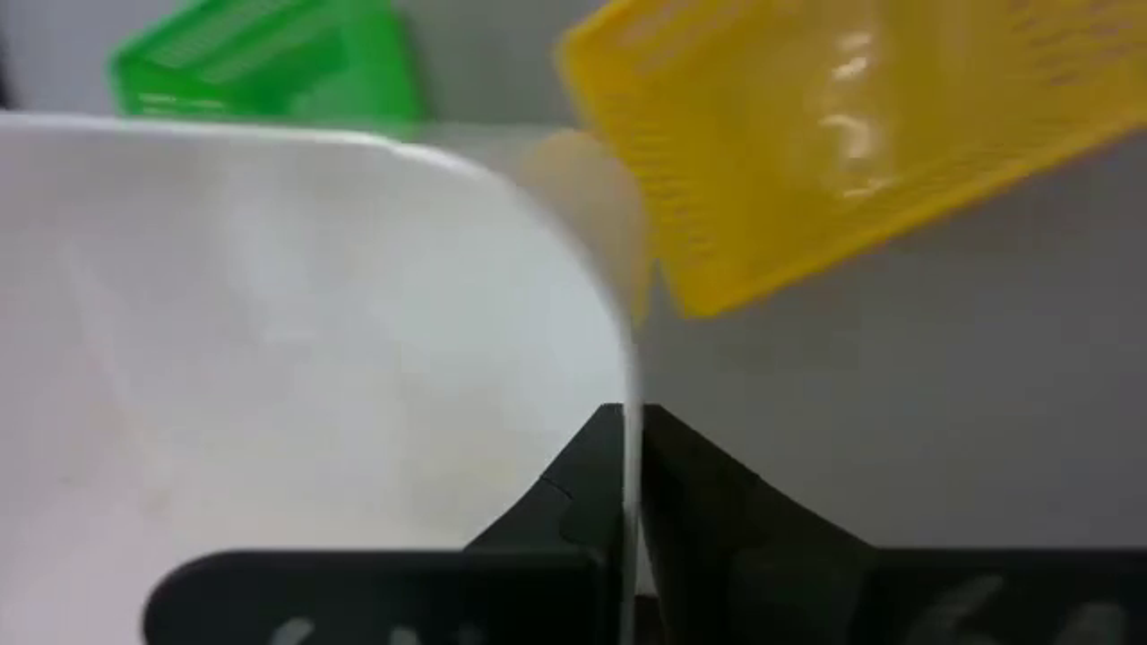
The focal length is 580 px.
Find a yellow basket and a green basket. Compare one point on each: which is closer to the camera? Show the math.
Yellow basket: pixel (810, 122), depth ≈ 25.7 cm
Green basket: pixel (296, 61), depth ≈ 32.0 cm
Comparison: 25.7 < 32.0
Answer: yellow basket
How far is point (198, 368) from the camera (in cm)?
18.9
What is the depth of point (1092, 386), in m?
0.243
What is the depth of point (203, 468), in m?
0.194
